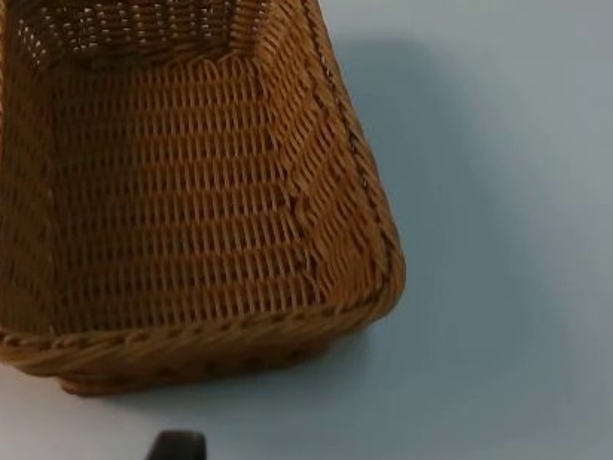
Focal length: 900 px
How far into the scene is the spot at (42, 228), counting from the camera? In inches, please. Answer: 18.7 inches
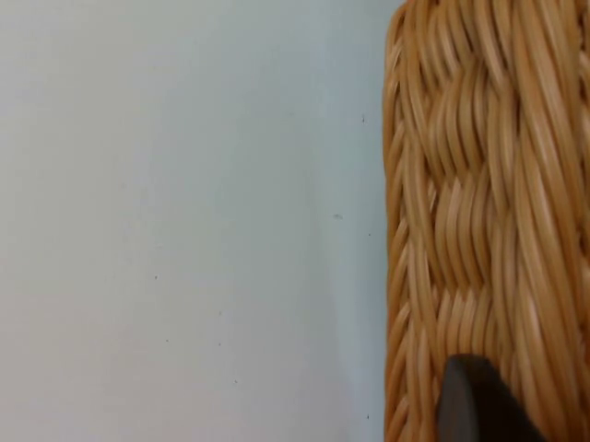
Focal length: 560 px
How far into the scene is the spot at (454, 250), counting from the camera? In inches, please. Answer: 4.8 inches
